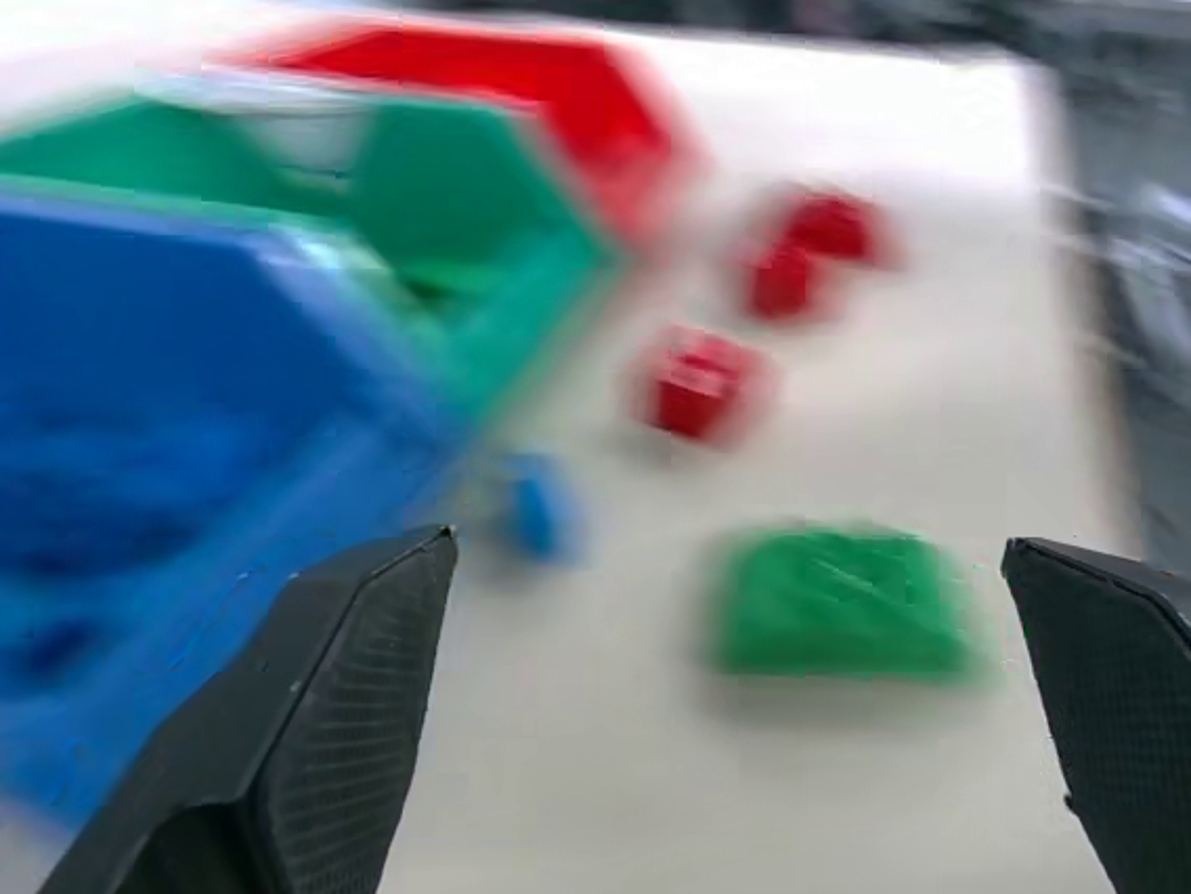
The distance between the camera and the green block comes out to 19.0 centimeters.
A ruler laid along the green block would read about 6.1 centimeters.
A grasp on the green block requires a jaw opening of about 3.7 centimeters.
